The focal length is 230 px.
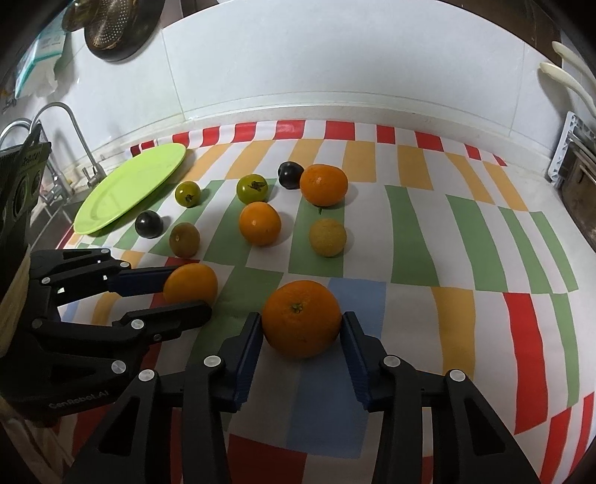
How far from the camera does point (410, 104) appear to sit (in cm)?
25.4

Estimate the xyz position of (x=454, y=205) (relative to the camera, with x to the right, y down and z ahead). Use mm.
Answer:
(150, -50, 185)

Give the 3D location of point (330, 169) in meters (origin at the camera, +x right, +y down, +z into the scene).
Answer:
(0.023, -0.069, 0.172)

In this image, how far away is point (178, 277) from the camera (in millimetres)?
126

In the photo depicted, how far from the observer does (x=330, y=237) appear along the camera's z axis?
147 millimetres

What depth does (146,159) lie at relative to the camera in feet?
1.024

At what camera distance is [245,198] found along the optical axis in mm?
193

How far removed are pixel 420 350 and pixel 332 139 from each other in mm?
276

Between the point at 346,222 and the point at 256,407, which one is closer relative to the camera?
the point at 256,407

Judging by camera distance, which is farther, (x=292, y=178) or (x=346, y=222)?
(x=292, y=178)

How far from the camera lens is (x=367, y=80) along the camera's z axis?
0.245 metres

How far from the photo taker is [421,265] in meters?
0.147

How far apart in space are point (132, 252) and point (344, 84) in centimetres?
34.2

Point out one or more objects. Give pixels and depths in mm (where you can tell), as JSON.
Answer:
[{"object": "green plate", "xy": [130, 188], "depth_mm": 265}, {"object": "faucet", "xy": [84, 143]}, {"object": "striped cloth", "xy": [409, 238], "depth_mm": 164}]

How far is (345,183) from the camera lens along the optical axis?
0.569 ft

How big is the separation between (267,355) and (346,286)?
65 millimetres

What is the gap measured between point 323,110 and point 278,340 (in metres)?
0.312

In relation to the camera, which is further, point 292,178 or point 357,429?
point 292,178
